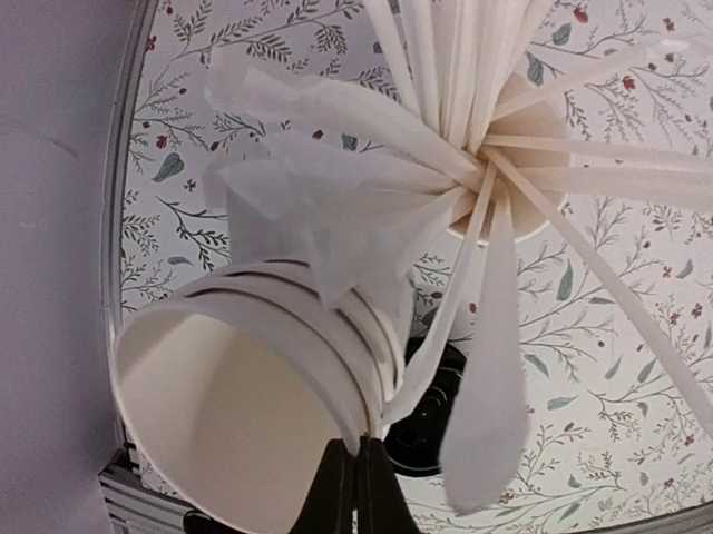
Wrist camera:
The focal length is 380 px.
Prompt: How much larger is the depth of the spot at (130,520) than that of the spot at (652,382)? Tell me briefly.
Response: Close to 0.063 m.

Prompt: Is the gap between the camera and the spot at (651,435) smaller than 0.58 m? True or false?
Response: True.

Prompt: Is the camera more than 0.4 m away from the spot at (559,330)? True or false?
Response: False.

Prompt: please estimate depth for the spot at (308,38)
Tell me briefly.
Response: Around 0.268 m.

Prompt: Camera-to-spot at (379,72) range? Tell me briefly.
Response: Somewhere near 0.268 m.

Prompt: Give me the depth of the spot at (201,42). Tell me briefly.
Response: Roughly 0.273 m.

